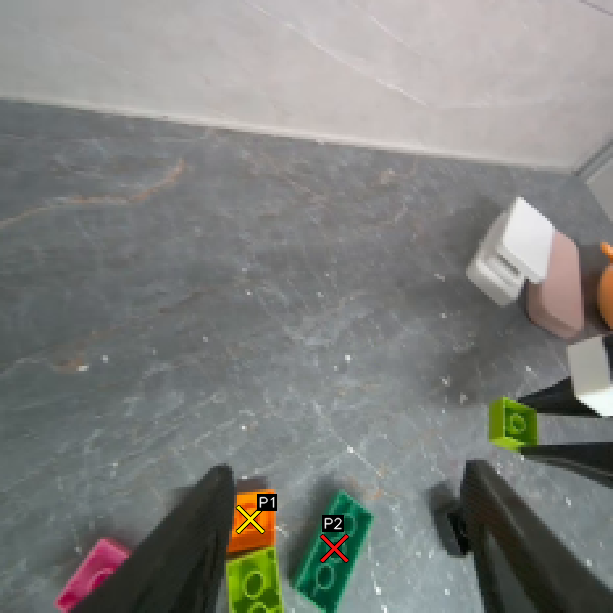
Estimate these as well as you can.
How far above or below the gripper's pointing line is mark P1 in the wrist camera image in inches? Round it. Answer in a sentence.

To bring the jaws onto mark P1 vertically in the wrist view, the gripper should travel 6 inches down.

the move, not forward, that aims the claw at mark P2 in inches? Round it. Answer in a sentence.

Lining up the fingers on mark P2 means moving them 0 inches to the left and 7 inches down.

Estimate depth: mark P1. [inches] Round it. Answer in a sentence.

Along the camera's viewing axis, mark P1 is 10 inches out.

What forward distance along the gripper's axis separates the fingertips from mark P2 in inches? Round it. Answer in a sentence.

Moving straight along its axis, the tool tip reaches the level of mark P2 after 3 inches.

